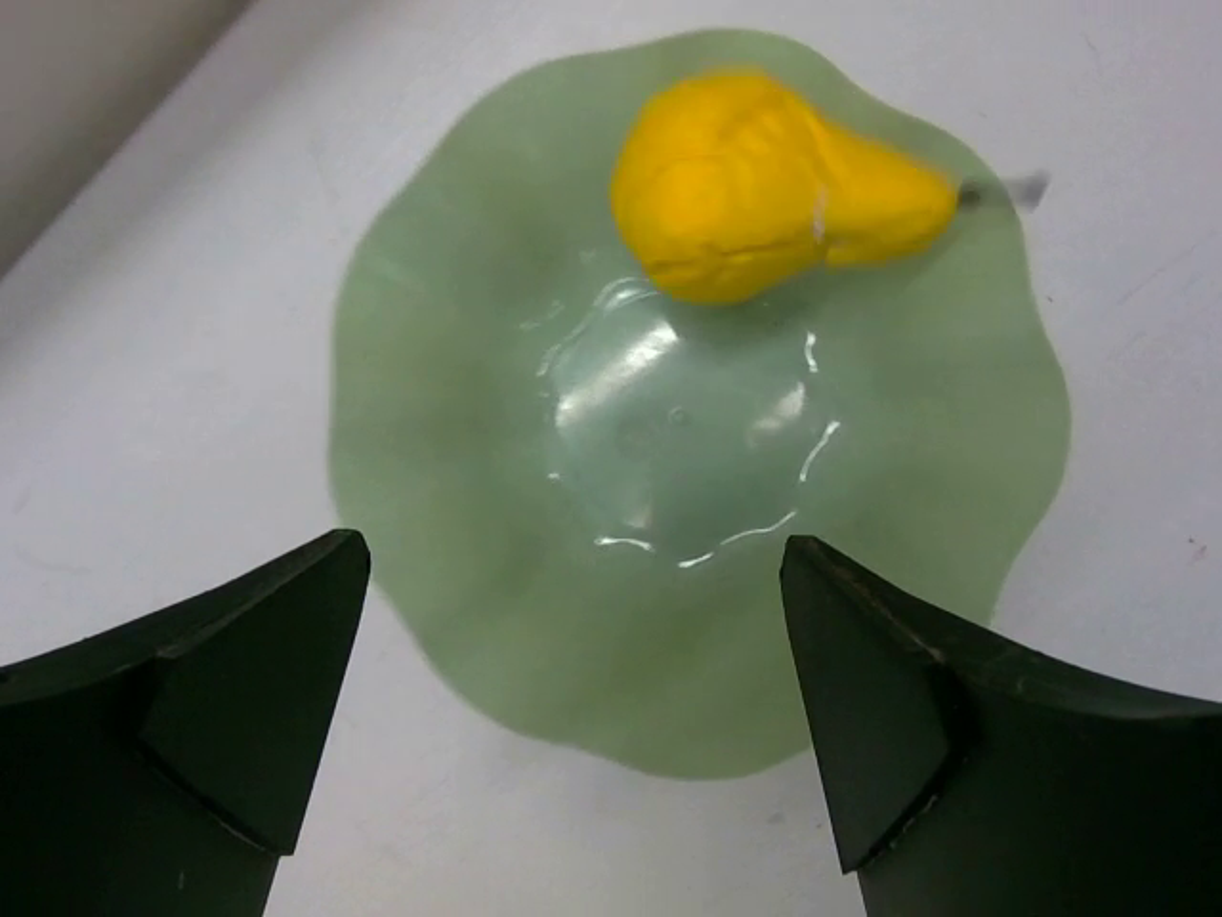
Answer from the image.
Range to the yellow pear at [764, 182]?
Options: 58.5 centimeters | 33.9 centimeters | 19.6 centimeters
19.6 centimeters

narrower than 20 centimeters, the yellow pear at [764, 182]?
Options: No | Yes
Yes

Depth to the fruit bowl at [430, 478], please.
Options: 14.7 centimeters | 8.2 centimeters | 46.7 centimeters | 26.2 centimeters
26.2 centimeters

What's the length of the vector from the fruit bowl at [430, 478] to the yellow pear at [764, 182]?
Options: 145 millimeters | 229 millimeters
145 millimeters

